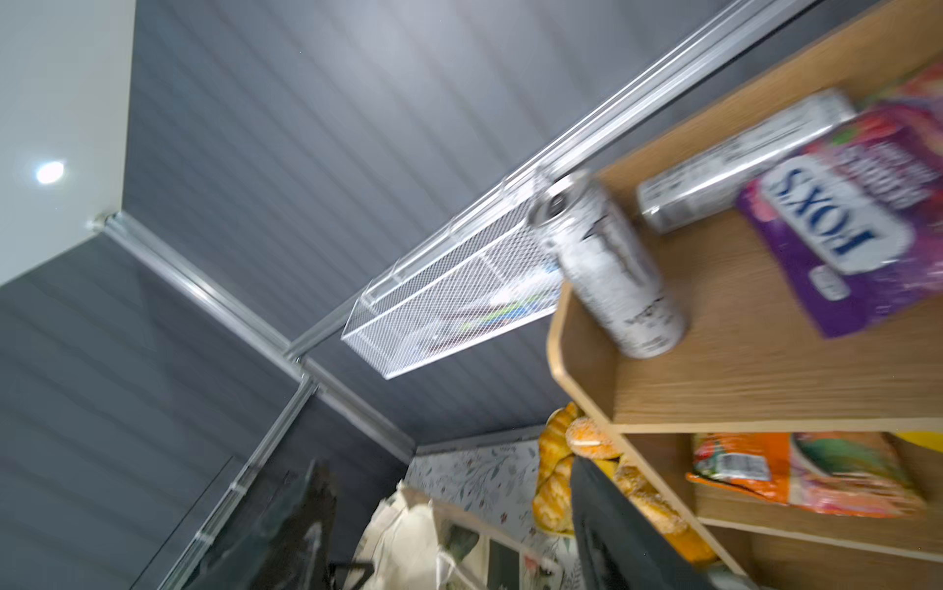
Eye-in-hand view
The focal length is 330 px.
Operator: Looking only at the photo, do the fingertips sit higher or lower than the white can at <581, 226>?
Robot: In the photo, the fingertips appear lower than the white can at <581, 226>.
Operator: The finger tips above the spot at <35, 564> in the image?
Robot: Yes.
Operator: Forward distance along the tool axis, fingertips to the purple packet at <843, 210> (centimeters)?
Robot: That'd be 14.1 cm.
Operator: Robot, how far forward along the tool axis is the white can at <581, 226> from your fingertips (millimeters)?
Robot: 153 mm more.
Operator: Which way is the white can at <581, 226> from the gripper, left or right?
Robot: right
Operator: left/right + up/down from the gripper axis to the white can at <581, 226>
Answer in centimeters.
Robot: Go 8.7 cm to the right and 2.2 cm up.
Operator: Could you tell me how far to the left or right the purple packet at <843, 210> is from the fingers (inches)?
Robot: Roughly 9.7 in to the right.
